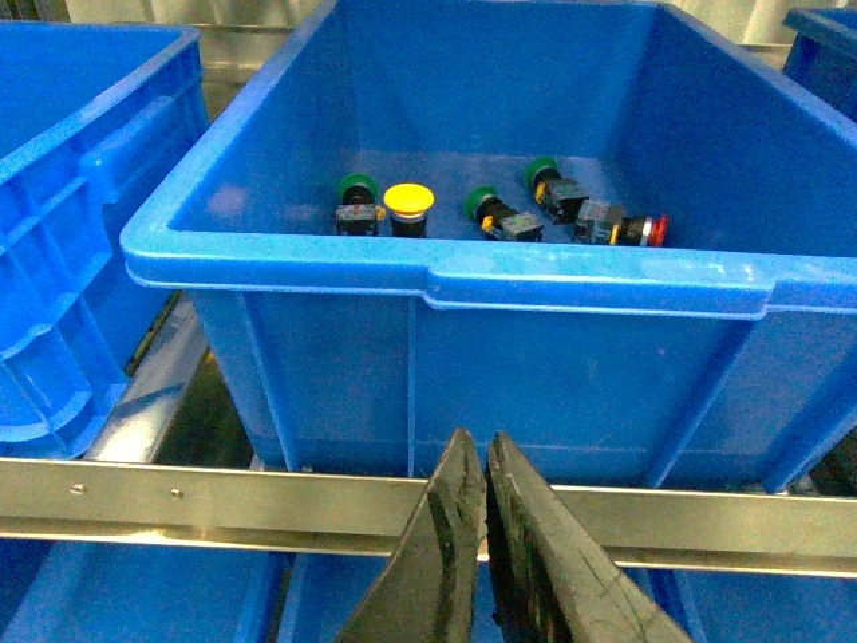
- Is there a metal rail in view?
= Yes, a silver one
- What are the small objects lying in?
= A blue plastic bin
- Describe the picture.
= A gripper's fingers point toward a blue plastic bin on a metal frame, with a few small dark parts with green, yellow and red ends inside it and other blue bins nearby.
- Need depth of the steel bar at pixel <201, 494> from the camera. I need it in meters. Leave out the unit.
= 0.291
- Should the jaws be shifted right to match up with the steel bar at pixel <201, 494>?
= no
